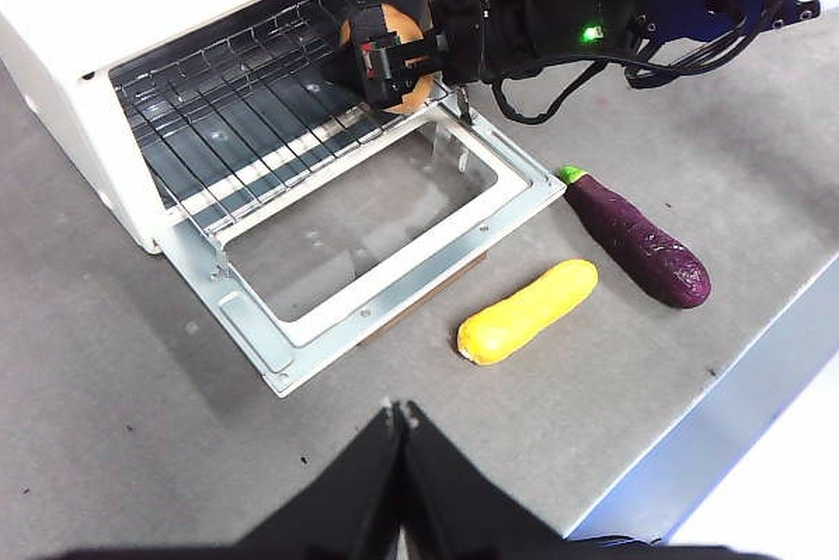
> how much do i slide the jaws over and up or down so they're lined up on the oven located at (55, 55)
left: 18.5 cm, up: 7.1 cm
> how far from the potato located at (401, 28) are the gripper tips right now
about 42.7 cm
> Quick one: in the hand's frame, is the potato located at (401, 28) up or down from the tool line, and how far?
up: 9.0 cm
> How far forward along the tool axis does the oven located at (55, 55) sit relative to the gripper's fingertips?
about 25.9 cm
